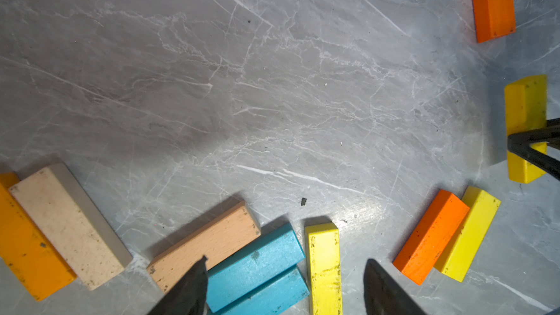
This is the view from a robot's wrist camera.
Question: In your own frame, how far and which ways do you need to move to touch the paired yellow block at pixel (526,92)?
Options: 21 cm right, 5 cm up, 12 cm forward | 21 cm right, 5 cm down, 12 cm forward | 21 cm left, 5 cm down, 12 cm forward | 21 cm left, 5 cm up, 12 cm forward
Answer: 21 cm right, 5 cm up, 12 cm forward

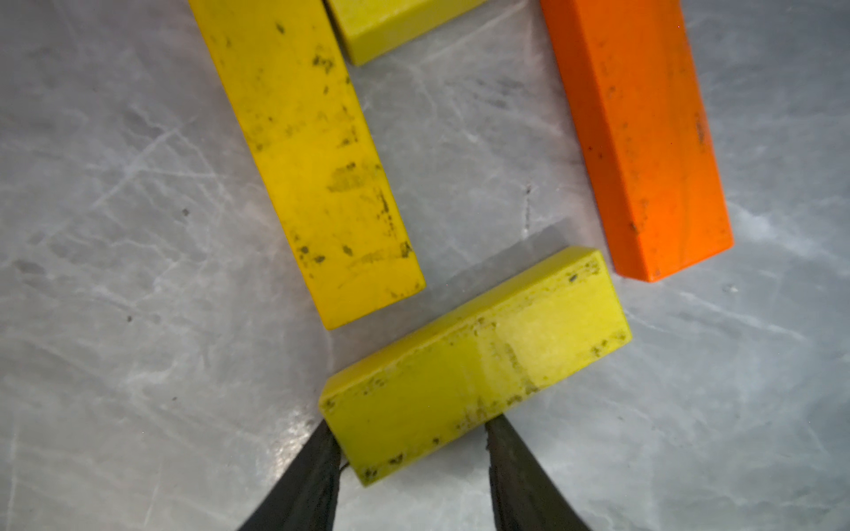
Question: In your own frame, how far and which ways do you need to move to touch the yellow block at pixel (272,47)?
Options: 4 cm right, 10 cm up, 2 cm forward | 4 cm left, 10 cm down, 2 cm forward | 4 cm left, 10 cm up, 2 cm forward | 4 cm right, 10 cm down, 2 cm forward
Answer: 4 cm left, 10 cm up, 2 cm forward

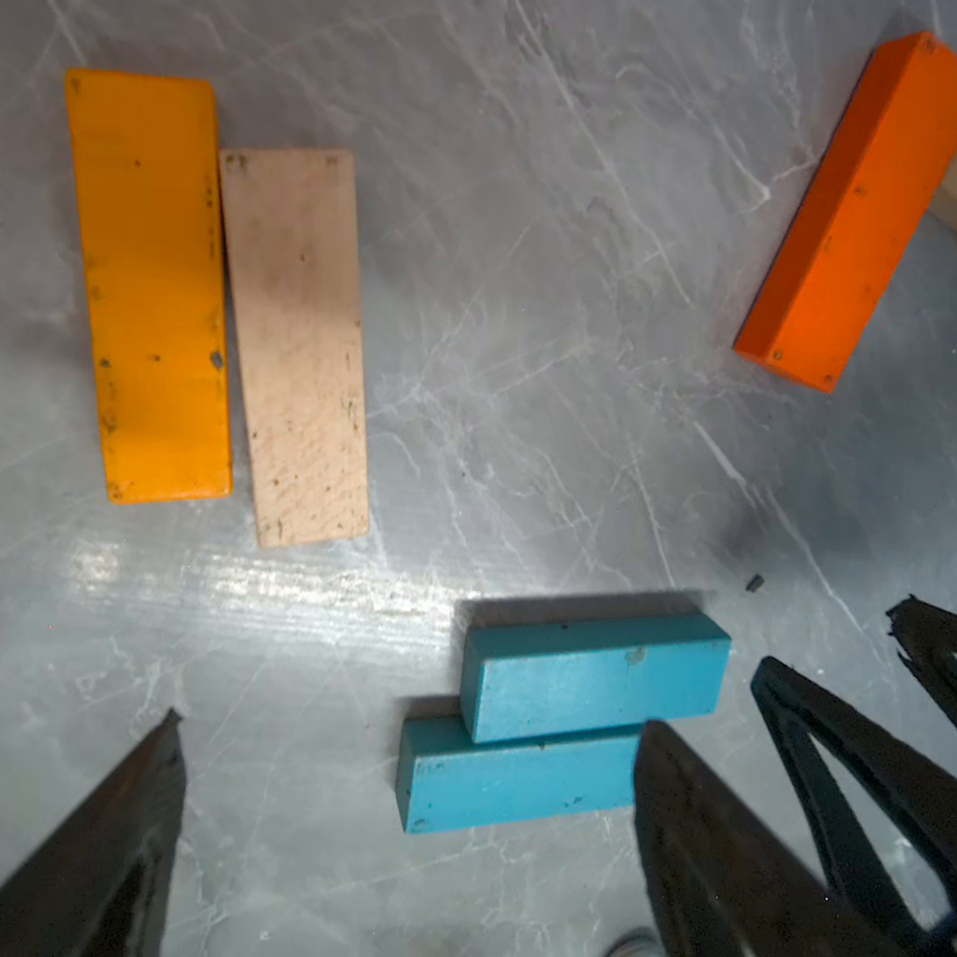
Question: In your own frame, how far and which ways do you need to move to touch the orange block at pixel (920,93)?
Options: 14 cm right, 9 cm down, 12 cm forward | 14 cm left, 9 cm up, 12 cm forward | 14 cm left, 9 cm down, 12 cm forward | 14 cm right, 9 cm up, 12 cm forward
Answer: 14 cm right, 9 cm up, 12 cm forward

